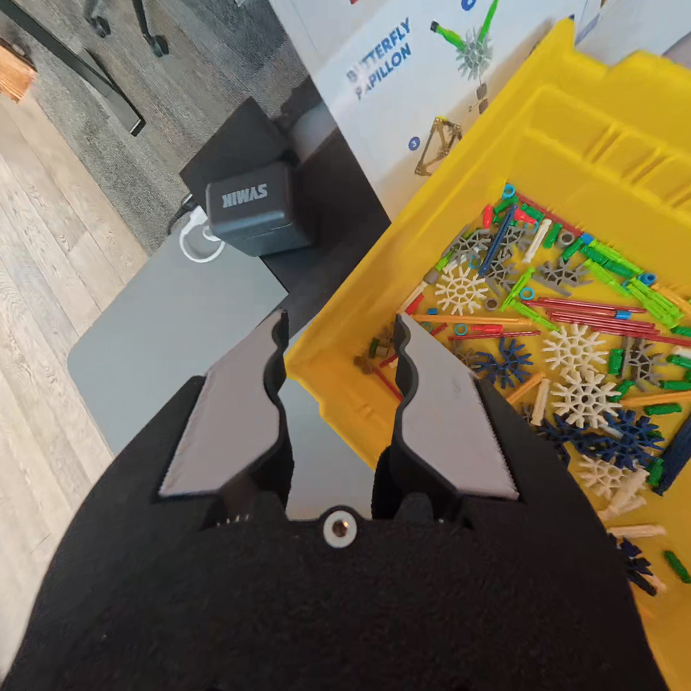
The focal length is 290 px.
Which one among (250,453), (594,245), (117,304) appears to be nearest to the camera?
(250,453)

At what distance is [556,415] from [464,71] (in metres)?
0.21

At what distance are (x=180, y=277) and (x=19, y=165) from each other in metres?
2.03

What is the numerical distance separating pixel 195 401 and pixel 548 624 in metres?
0.09

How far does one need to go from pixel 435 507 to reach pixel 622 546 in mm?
223

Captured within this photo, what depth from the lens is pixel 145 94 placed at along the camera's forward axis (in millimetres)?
1250

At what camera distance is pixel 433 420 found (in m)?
0.08

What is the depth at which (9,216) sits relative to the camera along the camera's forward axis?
4.766ft

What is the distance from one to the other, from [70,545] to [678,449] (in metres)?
0.29

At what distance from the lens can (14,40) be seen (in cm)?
150.1

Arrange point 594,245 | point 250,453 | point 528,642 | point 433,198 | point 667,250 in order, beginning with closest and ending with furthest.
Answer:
point 528,642
point 250,453
point 433,198
point 667,250
point 594,245

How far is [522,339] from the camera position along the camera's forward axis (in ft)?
0.70

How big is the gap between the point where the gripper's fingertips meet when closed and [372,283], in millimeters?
32

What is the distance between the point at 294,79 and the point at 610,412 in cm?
138.3

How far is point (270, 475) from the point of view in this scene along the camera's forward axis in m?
0.07

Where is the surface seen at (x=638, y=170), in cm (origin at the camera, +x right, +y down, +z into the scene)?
(15.5, -9.2, 15.3)

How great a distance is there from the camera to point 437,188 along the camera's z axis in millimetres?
146

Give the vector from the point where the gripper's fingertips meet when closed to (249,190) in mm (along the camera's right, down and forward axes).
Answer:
(-72, -103, 67)

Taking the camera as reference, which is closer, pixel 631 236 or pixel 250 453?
pixel 250 453

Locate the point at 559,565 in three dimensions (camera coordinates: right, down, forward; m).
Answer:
(0.038, 0.039, 0.051)

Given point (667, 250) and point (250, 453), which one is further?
point (667, 250)

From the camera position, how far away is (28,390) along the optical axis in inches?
53.80

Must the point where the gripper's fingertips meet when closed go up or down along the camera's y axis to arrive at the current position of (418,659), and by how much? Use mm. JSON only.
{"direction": "down", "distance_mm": 56}

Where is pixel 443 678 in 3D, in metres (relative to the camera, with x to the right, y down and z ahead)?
(0.013, 0.043, 0.037)

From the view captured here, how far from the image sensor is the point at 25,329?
1385 millimetres

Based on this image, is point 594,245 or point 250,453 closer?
point 250,453

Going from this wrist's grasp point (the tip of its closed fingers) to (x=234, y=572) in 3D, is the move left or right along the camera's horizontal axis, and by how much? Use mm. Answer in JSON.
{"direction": "left", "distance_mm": 18}
